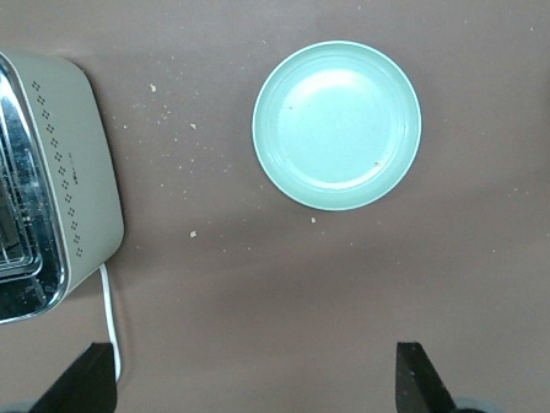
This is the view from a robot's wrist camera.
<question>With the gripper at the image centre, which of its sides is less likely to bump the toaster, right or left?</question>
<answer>right</answer>
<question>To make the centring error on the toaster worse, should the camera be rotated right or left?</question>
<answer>right</answer>
